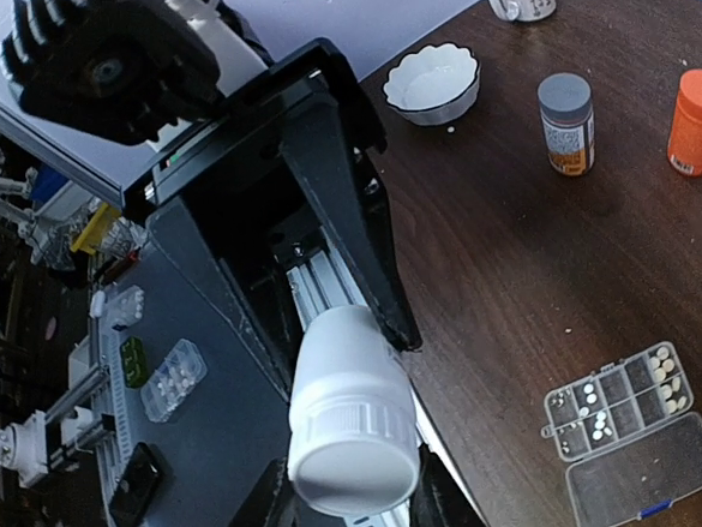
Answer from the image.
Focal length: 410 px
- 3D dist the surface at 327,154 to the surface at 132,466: 61.4 centimetres
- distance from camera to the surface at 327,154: 11.6 centimetres
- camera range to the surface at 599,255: 35.0 centimetres
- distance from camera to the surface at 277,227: 16.7 centimetres
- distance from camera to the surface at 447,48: 50.7 centimetres
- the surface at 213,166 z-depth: 12.5 centimetres
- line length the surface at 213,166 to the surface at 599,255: 36.8 centimetres
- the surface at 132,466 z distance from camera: 50.8 centimetres
